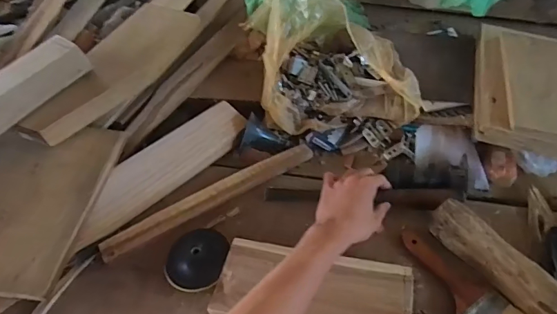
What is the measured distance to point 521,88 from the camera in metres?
0.611

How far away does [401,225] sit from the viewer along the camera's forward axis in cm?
58.7

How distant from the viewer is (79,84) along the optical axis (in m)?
0.651

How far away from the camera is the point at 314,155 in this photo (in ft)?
2.296

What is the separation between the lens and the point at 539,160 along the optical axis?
59.5cm

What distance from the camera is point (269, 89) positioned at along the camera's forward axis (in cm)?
68.1

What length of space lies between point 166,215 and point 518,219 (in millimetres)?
529

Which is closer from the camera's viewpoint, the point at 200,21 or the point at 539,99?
the point at 539,99

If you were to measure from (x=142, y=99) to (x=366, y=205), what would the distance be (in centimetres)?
41.5

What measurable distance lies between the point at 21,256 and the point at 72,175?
118 millimetres

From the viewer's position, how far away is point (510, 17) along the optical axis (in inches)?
37.22

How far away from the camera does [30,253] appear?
541mm

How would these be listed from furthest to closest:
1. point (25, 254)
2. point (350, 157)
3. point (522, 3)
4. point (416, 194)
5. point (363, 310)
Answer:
point (522, 3), point (350, 157), point (416, 194), point (25, 254), point (363, 310)

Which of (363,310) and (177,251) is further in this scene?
(177,251)

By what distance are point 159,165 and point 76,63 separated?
0.199 meters

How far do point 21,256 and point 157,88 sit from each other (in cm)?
31.6

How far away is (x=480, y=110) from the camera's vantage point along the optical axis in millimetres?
616

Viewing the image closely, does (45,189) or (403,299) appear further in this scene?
(45,189)

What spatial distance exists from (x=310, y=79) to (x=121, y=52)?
0.323 meters

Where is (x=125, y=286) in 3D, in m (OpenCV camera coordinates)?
(-0.196, 0.168, 0.565)

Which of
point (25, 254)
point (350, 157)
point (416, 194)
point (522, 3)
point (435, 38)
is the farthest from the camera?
point (522, 3)

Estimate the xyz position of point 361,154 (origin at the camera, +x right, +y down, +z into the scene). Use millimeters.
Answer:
(146, -5, 689)

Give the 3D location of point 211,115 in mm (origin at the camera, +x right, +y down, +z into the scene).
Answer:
(-110, -73, 695)
